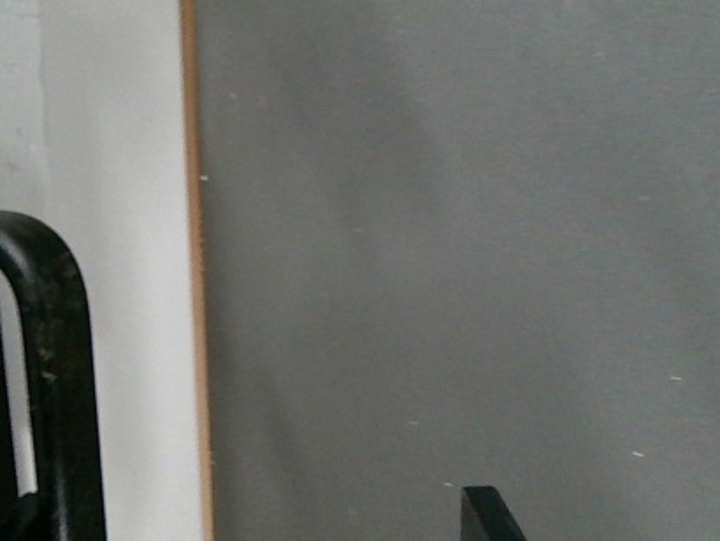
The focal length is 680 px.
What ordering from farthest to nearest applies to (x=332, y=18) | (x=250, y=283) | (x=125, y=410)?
(x=250, y=283), (x=332, y=18), (x=125, y=410)

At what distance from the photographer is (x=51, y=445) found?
4.87 inches

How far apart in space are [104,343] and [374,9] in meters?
0.156

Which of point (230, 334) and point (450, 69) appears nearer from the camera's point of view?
point (450, 69)

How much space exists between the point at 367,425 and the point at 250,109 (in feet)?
0.458

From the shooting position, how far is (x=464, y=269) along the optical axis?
264 millimetres

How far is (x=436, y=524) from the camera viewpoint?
0.286 metres

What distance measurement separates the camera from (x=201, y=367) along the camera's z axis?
0.297m

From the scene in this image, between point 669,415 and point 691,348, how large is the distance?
26 millimetres

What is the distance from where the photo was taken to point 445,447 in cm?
27.9

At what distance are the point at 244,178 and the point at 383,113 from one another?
6.4 cm

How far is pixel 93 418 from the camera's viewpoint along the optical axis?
13.2cm

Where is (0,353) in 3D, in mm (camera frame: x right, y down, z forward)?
(-81, 19, 147)

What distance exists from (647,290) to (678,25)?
0.089m

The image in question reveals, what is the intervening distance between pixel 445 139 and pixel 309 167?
0.054 metres

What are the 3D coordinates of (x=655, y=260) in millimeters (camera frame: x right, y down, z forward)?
(103, -3, 246)

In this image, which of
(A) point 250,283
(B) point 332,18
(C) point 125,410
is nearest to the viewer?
(C) point 125,410

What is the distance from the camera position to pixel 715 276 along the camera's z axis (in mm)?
242

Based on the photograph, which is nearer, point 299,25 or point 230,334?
point 299,25

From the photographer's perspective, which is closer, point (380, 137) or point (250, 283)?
point (380, 137)

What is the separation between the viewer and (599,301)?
253 millimetres

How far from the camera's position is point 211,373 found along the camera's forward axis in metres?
0.302

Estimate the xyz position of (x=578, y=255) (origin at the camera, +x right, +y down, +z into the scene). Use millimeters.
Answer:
(79, -5, 252)
